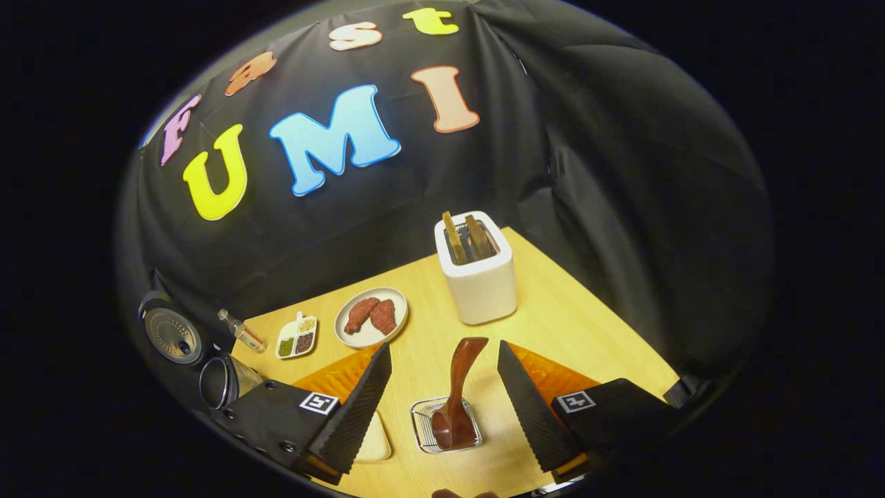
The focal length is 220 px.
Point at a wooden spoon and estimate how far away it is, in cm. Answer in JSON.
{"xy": [458, 377], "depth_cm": 19.7}
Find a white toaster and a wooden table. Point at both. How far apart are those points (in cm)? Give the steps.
White toaster: pixel (480, 277), depth ≈ 34.0 cm
Wooden table: pixel (554, 317), depth ≈ 37.2 cm
Gap in the image plane ≈ 18.0 cm
Depth gap = 37.2 − 34.0 = 3.2 cm
Distance = √(gap in the image plane² + depth gap²) = √(18.0² + 3.2²) = 18.3 cm
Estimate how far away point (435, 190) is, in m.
0.680
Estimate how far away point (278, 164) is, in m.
0.484
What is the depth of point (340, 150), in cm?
53.2
